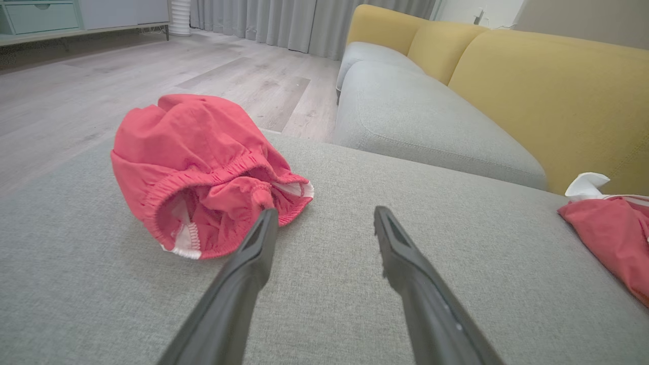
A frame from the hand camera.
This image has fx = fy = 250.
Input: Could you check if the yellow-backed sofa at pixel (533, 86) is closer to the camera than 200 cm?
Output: Yes
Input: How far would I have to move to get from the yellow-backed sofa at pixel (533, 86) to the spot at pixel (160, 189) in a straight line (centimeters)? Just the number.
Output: 112.5
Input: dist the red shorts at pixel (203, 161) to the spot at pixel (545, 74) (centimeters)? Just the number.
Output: 108.1
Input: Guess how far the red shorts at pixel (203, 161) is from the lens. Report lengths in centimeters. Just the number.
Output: 20.1
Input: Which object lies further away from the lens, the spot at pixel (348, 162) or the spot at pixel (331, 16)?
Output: spot at pixel (331, 16)
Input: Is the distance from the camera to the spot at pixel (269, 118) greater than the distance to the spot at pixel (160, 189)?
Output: Yes
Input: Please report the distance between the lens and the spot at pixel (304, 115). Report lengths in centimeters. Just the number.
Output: 150.9
